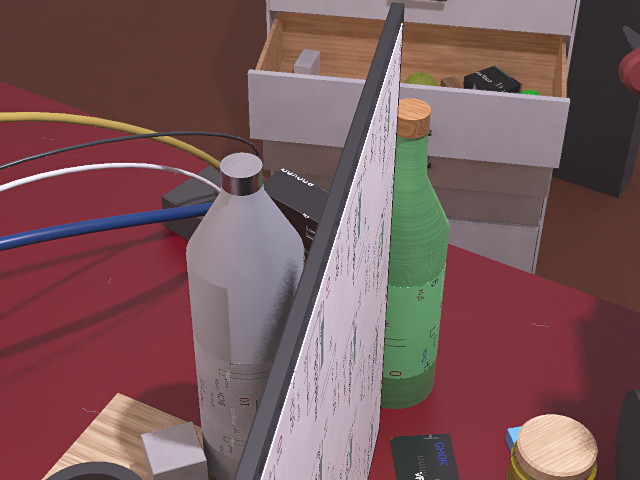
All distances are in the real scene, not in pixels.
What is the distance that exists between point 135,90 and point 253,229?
7.718 ft

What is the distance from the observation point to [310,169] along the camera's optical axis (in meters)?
2.317

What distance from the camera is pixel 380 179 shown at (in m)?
0.692

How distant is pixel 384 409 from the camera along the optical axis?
1067 millimetres

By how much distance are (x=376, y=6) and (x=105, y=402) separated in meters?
1.284

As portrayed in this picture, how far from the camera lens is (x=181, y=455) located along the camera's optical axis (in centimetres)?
96.7

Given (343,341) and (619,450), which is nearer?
(343,341)

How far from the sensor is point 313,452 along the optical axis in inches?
22.30

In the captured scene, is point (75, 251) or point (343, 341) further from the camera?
point (75, 251)

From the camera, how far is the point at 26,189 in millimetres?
1312

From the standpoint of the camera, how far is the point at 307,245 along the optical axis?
1031 millimetres

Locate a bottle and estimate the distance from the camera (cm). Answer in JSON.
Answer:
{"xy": [413, 266], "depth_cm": 95.6}

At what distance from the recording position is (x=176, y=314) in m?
1.160

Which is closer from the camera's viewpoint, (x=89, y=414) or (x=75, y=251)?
(x=89, y=414)

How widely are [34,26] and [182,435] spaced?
260.5 cm

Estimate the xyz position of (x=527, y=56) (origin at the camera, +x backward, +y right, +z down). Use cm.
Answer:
(-228.0, 40.4, -35.7)

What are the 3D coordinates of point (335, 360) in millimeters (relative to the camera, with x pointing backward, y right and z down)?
(-601, 8, 62)

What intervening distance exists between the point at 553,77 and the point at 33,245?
134.6 cm
